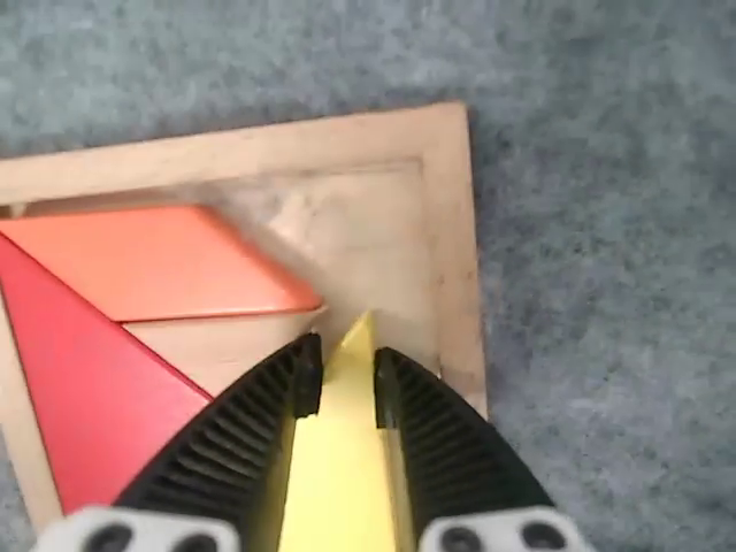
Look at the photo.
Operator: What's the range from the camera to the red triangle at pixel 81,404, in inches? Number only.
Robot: 5.5
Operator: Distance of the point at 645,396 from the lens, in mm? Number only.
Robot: 125
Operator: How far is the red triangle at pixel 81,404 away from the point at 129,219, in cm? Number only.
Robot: 5.4
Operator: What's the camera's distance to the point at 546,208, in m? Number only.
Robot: 0.117
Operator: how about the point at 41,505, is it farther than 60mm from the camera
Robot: Yes.
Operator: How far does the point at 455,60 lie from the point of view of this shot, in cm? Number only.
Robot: 11.2
